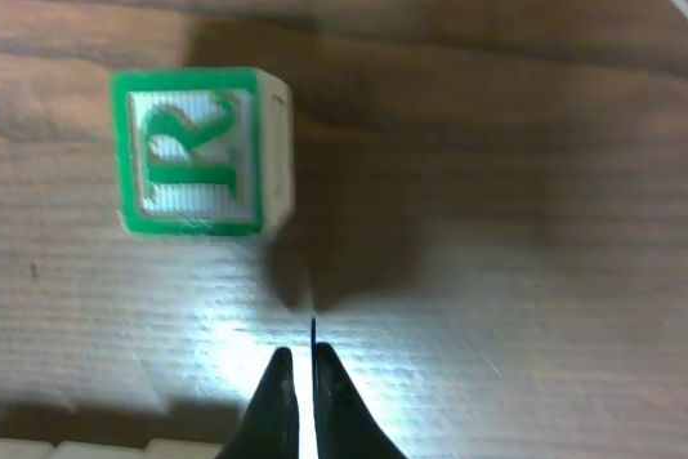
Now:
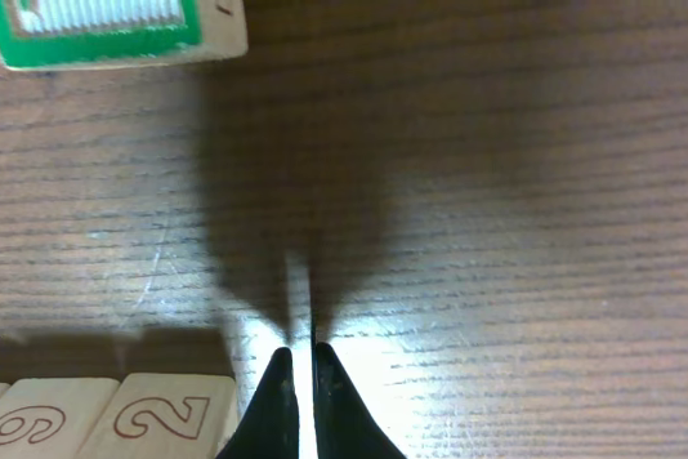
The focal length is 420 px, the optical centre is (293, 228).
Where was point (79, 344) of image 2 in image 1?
[119, 417]
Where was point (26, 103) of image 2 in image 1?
[115, 225]
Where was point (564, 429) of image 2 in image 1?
out of view
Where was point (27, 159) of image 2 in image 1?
[108, 265]
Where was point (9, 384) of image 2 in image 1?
[54, 447]
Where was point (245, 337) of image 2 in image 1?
hidden
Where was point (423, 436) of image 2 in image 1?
out of view
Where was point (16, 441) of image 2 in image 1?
out of view
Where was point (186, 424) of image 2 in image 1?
out of view
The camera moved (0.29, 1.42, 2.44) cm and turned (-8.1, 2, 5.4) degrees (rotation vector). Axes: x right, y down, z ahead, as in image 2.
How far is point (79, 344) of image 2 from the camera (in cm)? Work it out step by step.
In image 1: (119, 417)
Lens distortion: small
Without the rotation = (119, 417) rotated by (8.1, -2, -5.4) degrees = (127, 367)
Disparity in x = 127 - 79 = 48 px
Pixels from centre = 127 - 293 = -166 px
Depth = (focal length · move right - pixels from centre · move ahead) / disparity = (420 · 0.29 - (-166) · 2.44) / 48 = (121.8 - (-405.04)) / 48 = 526.84 / 48 = 11.0 cm
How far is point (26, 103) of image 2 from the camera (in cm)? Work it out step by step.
In image 1: (115, 225)
Lens distortion: small
Without the rotation = (115, 225) rotated by (8.1, -2, -5.4) degrees = (94, 183)
Disparity in y = 183 - 103 = 80 px
Pixels from centre = 183 - 228 = -45 px
Depth = (focal length · move down - pixels from centre · move ahead) / disparity = (420 · 1.42 - (-45) · 2.44) / 80 = (596.4 - (-109.8)) / 80 = 706.2 / 80 = 8.8 cm
